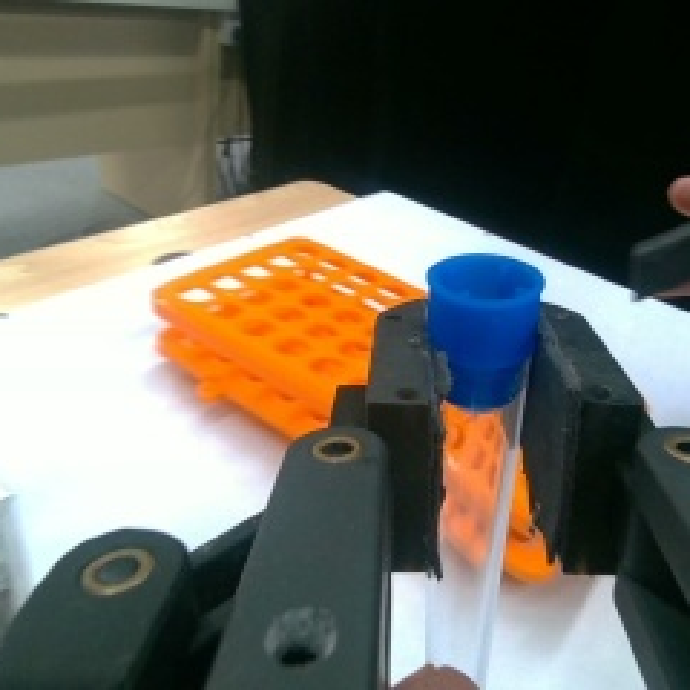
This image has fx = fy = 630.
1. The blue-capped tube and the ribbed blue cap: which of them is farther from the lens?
The blue-capped tube.
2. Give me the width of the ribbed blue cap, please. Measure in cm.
Roughly 1.7 centimetres.
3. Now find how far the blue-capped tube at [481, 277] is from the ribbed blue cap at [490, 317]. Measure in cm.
Roughly 2.2 centimetres.
